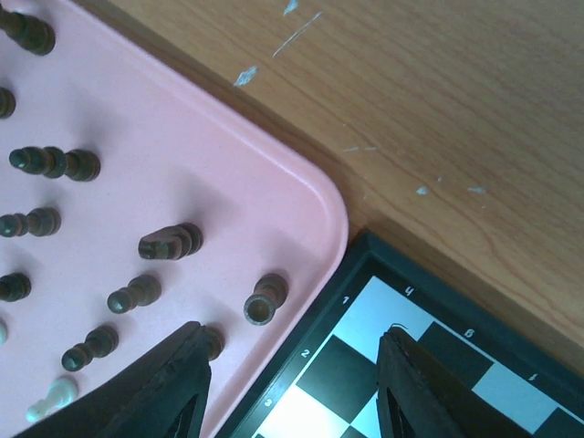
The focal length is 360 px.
Looking through the camera, pixel 12,287 is about 7.4 inches away.
Along the camera's viewing axis, pixel 398,26 is 6.4 inches out.
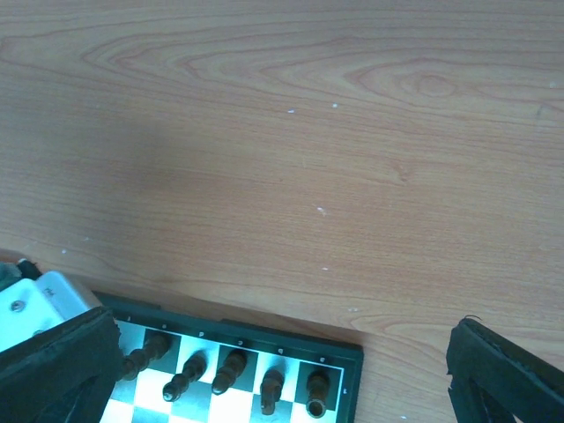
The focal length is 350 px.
Looking through the camera, pixel 129,287 is about 11.7 inches away.
Along the camera's viewing axis, pixel 339,159 is 10.9 inches out.
